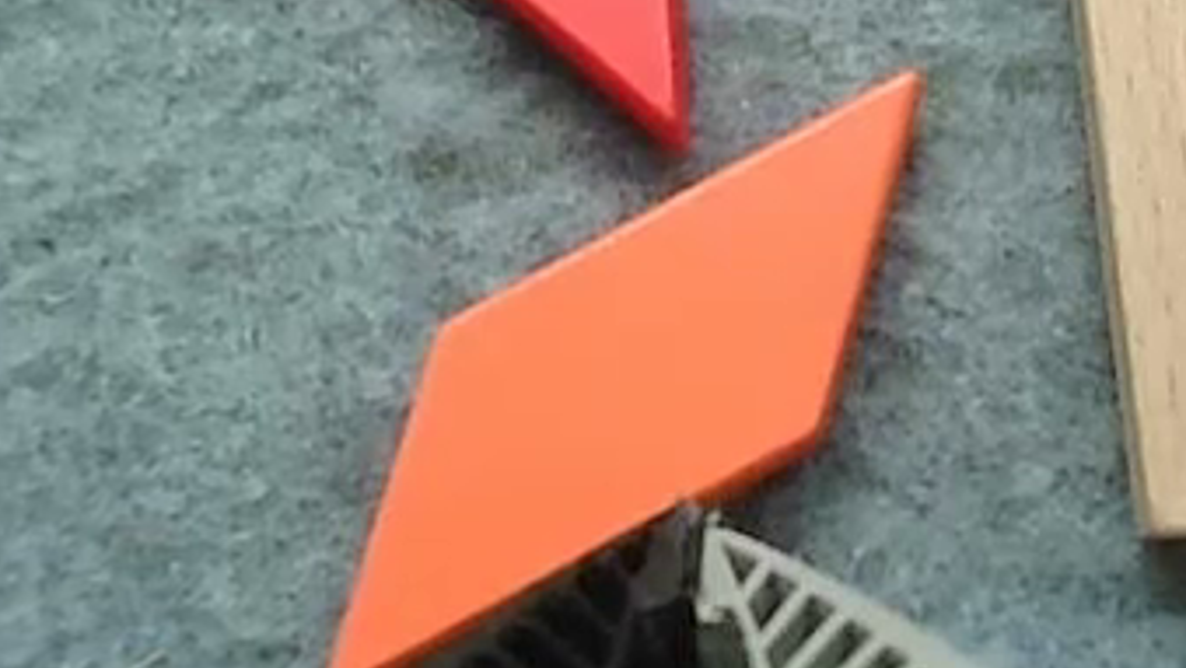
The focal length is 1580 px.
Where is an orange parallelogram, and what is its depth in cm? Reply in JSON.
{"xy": [659, 368], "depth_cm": 13.8}
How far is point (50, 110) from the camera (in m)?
0.158
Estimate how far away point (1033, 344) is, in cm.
14.4
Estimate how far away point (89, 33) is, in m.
0.159
